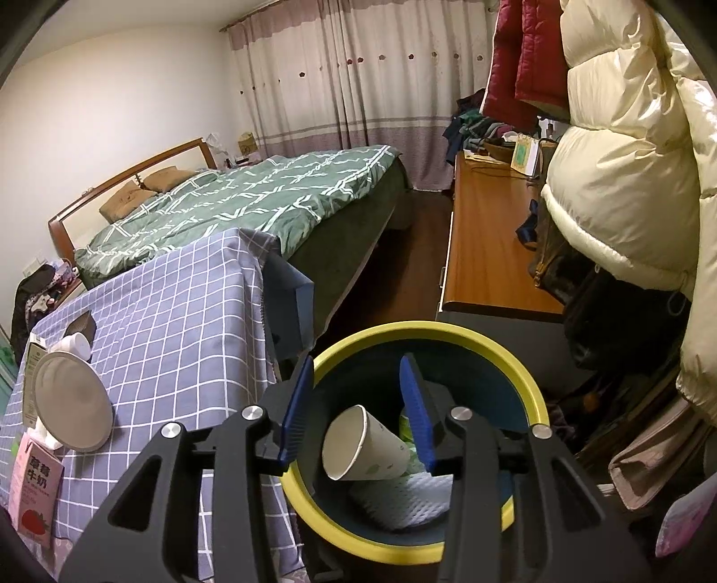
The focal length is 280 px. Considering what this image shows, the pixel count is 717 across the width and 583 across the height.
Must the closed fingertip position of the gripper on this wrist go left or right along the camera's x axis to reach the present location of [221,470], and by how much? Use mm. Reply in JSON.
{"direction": "left", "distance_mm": 36}

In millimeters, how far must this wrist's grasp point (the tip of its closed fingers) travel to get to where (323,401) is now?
157

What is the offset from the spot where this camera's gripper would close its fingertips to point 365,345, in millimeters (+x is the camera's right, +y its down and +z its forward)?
(9, 19, 157)

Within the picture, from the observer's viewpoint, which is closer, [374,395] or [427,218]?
[374,395]

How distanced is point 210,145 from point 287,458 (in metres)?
3.422

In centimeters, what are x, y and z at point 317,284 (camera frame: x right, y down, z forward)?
(-13.3, -2.7, 95.1)

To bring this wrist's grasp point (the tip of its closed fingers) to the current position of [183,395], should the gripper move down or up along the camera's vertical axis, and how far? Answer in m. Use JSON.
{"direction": "down", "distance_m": 0.050}

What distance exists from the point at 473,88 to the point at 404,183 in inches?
54.47

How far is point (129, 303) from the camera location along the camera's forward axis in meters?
0.318

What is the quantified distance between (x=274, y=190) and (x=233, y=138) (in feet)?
7.931

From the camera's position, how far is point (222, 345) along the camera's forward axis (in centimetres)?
23.2

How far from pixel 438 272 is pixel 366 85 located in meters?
2.056

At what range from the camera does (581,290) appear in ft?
0.872

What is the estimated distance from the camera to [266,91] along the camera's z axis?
2.448 meters

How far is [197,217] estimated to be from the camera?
3.870 feet

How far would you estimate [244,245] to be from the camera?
382 millimetres

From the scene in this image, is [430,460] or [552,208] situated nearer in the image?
[430,460]

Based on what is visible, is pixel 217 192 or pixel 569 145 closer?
pixel 569 145

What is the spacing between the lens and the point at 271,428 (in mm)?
78

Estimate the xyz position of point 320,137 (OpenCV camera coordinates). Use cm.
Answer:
(-39.1, -169.6, 266.2)

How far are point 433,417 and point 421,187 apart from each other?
284.6 cm

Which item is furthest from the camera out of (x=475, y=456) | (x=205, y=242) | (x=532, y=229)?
(x=532, y=229)

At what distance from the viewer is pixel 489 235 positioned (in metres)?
0.669

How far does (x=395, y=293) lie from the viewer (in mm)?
1502

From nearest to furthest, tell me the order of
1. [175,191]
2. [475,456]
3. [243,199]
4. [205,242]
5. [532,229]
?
[475,456]
[205,242]
[532,229]
[243,199]
[175,191]

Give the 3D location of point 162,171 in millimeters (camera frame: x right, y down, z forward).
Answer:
(-1833, -1142, 1950)

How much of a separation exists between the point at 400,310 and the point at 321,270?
583mm
